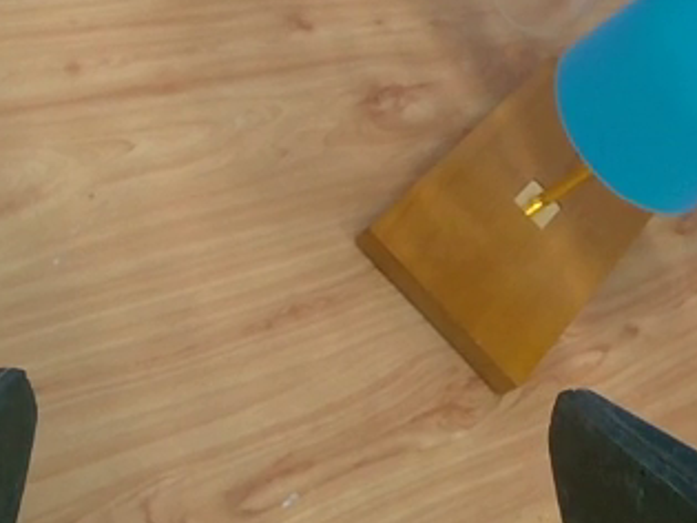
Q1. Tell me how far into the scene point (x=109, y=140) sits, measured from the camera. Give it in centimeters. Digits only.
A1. 49.8

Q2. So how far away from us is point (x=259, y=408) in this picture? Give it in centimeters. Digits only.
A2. 47.4

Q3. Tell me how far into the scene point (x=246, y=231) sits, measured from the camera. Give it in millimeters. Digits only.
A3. 513

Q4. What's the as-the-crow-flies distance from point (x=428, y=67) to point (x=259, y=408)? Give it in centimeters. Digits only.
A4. 26.1

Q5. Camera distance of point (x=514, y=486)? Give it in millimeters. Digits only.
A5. 521

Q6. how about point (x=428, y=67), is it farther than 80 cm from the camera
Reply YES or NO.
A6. NO.

